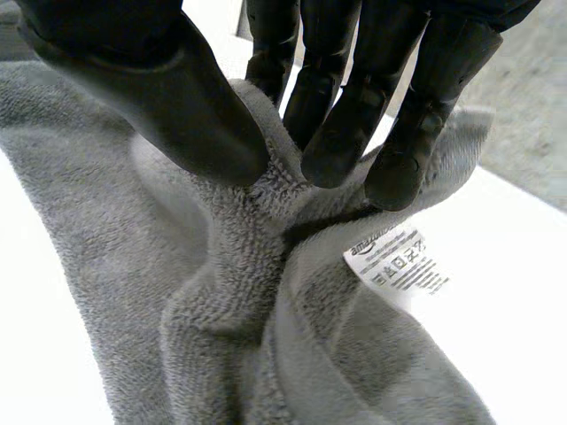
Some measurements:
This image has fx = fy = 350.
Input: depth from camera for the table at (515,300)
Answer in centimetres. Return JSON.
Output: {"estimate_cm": 34.8}
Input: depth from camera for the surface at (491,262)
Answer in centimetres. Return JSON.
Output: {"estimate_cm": 39.0}
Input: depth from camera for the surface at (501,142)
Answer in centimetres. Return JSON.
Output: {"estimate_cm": 60.0}
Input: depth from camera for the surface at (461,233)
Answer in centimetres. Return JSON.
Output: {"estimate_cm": 42.0}
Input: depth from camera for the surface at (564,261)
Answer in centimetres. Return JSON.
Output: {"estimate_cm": 43.5}
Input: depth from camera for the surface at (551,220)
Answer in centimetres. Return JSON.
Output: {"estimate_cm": 52.0}
